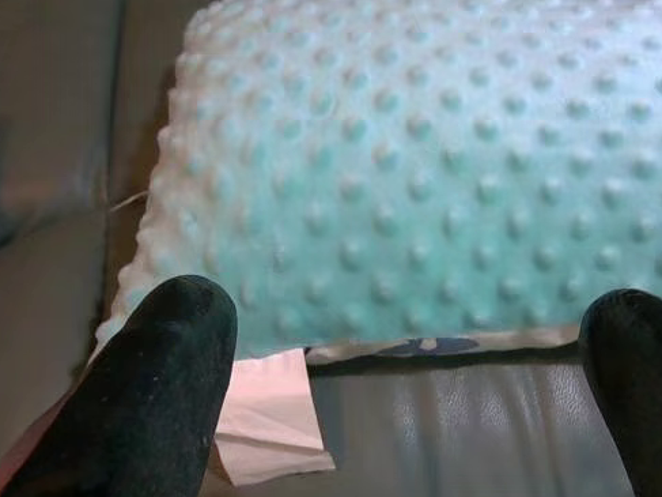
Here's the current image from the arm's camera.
What's the range from the camera to the point at (624, 153), in centimeters? A rough figure will do.
22 cm
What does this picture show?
It shows a mint-green, bumpy-textured fabric item with a pale tag, resting on a dark leather-like surface between your two black gripper fingers.
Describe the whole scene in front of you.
A soft, mint-green fabric item covered in raised dots lies on a dark, leather-like surface, with a pale pinkish tag sticking out from under its near edge. A strip of patterned fabric shows along that same edge. Your two dark gripper fingers are at the lower left and lower right of the view.
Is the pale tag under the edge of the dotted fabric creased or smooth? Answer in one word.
Creased
